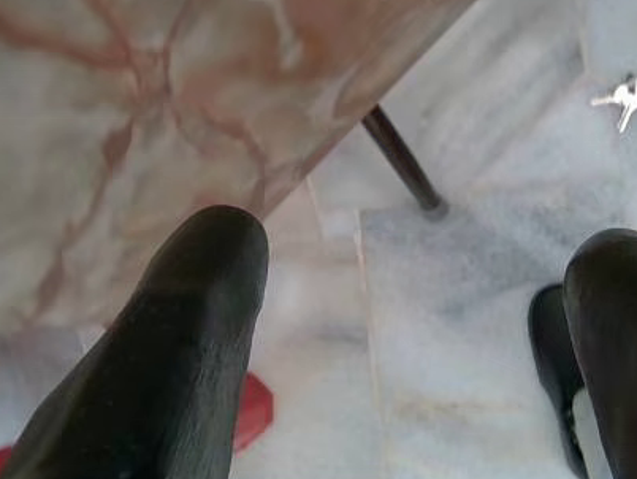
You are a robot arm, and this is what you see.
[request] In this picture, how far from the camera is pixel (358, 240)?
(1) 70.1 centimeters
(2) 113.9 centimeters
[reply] 1
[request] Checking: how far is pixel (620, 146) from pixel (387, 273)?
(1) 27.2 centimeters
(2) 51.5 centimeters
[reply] 1
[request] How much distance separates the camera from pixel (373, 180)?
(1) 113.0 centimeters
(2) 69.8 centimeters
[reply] 2
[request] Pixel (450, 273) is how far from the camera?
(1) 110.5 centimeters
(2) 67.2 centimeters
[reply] 2
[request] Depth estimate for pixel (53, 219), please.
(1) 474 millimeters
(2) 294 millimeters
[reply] 2
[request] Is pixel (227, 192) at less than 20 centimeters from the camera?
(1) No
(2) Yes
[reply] 1
